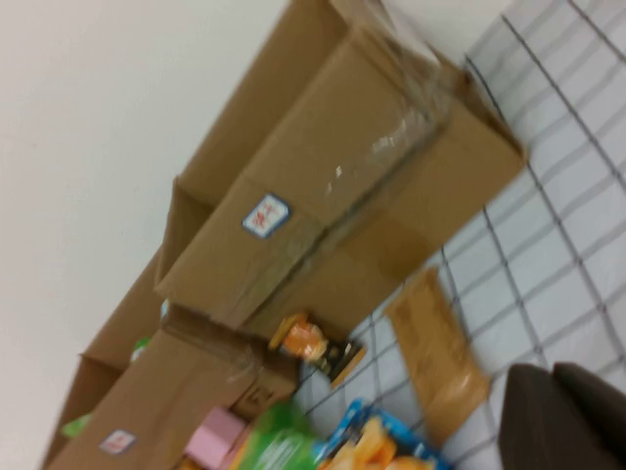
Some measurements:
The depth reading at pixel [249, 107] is 594mm.
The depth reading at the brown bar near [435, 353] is 441mm.
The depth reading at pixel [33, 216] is 679mm.
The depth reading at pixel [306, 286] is 521mm.
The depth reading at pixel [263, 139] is 617mm.
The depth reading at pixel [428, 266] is 504mm.
